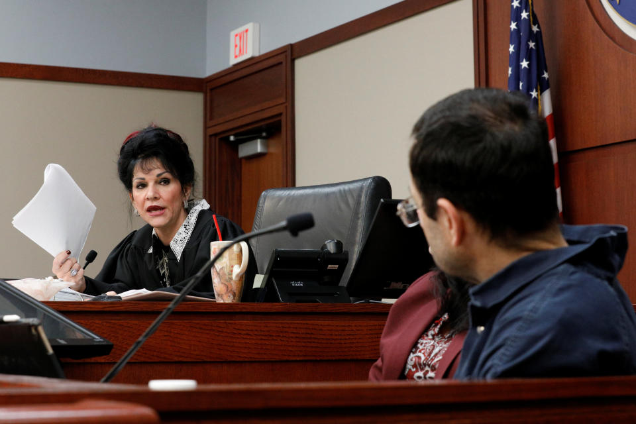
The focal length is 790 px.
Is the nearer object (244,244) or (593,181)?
(244,244)

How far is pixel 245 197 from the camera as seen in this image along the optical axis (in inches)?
209

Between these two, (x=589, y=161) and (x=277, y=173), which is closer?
(x=589, y=161)

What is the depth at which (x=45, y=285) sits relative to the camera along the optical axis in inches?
71.1

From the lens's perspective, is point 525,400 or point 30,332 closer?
point 525,400

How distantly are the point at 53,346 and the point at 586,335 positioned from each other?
0.85 m

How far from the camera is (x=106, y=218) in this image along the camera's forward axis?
16.6 feet

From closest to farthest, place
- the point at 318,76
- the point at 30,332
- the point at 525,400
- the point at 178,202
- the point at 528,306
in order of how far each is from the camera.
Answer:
the point at 525,400 < the point at 528,306 < the point at 30,332 < the point at 178,202 < the point at 318,76

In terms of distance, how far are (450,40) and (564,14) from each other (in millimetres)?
654

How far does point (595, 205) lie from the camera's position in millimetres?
3102

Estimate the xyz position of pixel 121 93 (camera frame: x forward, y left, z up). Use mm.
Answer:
(5156, 1274, 771)

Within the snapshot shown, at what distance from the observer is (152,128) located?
9.41ft

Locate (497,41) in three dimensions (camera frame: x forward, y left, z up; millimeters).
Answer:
(3502, -792, 752)

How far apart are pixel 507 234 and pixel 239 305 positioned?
0.88m

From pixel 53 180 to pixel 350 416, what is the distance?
1690 millimetres

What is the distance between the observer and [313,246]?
2.62 m

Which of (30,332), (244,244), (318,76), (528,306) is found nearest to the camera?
(528,306)

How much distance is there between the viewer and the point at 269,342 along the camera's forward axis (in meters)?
1.69

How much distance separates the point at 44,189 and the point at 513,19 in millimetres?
1994

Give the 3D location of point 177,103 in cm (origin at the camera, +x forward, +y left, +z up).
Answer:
(533, 94, 73)

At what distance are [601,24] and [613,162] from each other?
0.53 metres

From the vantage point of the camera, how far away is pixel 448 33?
3.78 metres

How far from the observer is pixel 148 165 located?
2.80m
